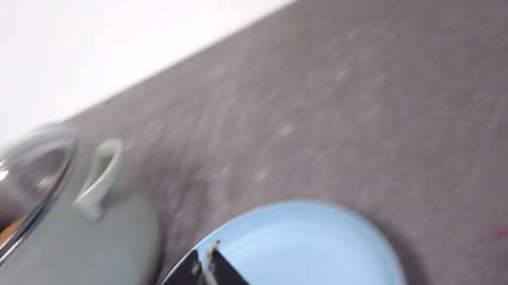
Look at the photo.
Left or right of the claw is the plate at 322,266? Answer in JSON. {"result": "right"}
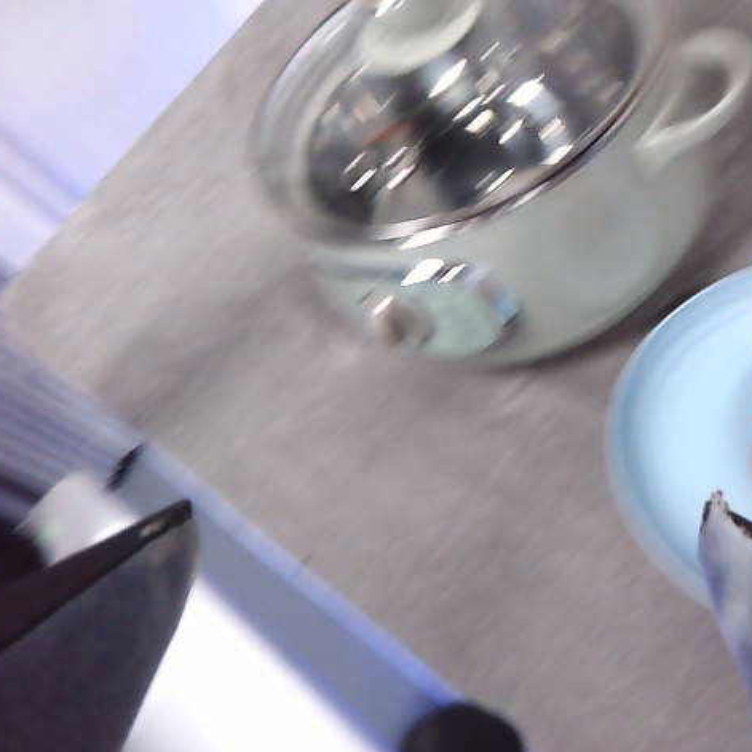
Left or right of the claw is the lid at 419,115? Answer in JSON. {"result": "left"}
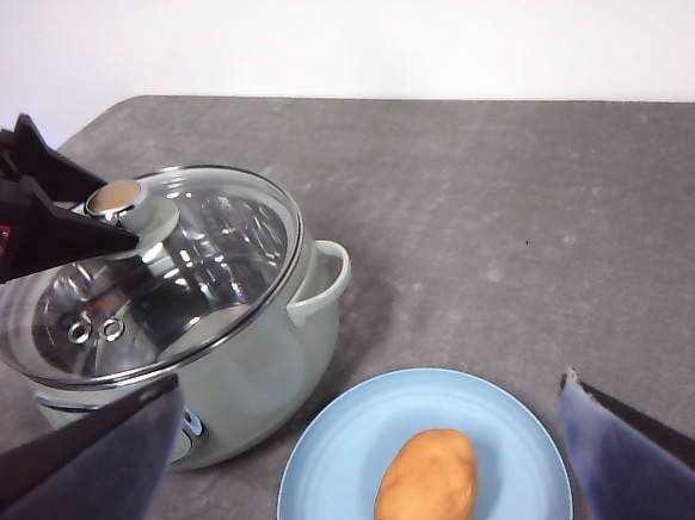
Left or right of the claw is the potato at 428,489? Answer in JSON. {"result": "right"}
